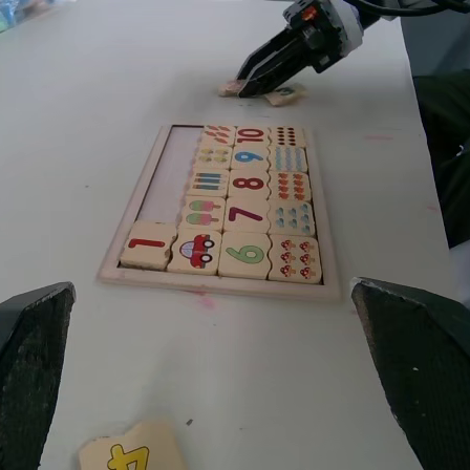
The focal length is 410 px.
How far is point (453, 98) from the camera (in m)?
0.854
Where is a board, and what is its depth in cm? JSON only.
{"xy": [260, 212], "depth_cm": 26.1}
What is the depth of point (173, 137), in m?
0.346
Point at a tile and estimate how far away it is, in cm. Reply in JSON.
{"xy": [136, 467], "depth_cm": 14.9}
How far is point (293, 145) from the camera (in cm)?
32.6
